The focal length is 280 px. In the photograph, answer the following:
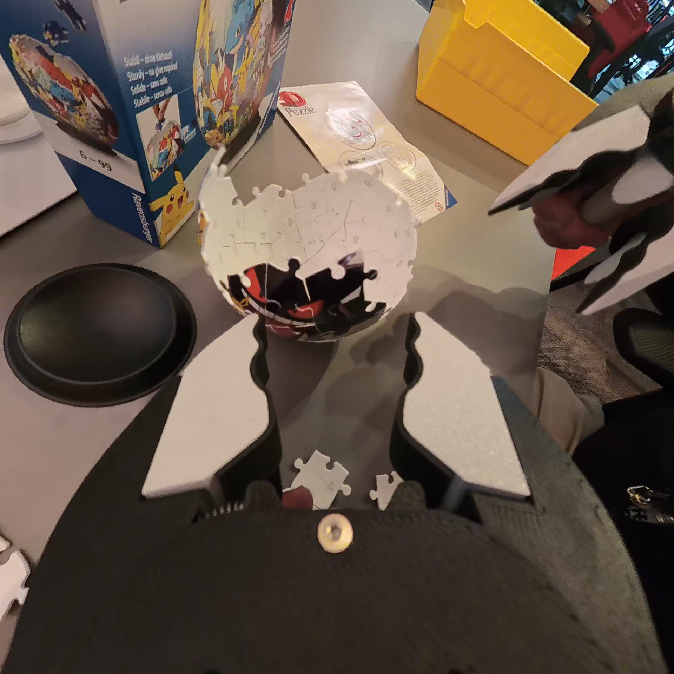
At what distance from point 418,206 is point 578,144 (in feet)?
0.552

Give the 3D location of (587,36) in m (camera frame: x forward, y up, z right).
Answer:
(1.488, 1.582, 1.320)

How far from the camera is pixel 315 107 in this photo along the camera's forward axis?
31.8 cm

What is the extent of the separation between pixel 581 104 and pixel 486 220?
208mm

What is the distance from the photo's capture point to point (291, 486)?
17.8 cm

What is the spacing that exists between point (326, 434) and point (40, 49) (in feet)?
0.734

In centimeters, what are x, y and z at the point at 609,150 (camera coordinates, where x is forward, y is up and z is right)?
(16.8, 11.1, 16.2)

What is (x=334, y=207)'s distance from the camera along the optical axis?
205 millimetres

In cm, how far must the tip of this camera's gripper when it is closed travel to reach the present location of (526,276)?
32.9

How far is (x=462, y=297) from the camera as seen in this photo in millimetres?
300

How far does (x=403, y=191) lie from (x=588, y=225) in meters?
0.176

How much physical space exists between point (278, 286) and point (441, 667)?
0.450 ft

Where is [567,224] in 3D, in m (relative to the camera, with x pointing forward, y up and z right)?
(0.232, 0.092, 0.189)

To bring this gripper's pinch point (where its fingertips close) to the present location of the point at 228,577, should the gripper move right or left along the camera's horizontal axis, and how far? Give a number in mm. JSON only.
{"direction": "left", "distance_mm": 17}

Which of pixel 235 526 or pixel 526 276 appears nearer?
pixel 235 526

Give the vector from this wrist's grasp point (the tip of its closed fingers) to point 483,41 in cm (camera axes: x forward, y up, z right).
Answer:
(19.8, 34.6, 17.6)

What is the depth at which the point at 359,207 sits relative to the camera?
203 mm

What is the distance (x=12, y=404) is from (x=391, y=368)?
23.1cm

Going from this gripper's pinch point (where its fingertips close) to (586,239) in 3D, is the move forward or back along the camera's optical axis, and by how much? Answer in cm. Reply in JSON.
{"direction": "forward", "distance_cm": 9.3}

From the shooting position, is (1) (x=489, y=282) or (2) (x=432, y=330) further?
(1) (x=489, y=282)

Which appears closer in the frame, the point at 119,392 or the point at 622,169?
the point at 119,392

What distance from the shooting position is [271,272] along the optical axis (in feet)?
0.477

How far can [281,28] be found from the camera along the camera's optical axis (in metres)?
0.210

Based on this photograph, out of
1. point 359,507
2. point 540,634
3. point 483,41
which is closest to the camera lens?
point 540,634

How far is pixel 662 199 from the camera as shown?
0.619 feet

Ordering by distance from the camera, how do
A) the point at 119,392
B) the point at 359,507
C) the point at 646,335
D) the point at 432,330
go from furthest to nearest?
the point at 646,335
the point at 359,507
the point at 119,392
the point at 432,330

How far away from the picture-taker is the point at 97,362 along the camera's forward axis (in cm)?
15.4
